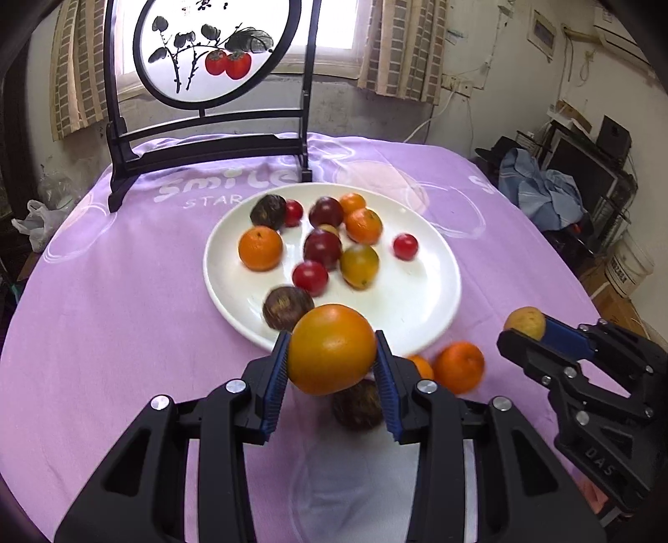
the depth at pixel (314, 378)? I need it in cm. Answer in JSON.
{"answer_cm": 9.6}
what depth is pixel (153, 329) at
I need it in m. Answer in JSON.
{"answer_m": 0.194}
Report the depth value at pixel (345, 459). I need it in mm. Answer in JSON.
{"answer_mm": 150}
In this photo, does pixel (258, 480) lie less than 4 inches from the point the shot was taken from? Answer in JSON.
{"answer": false}
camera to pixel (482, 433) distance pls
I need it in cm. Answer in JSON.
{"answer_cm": 6.0}
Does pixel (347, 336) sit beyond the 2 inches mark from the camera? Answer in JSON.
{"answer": true}
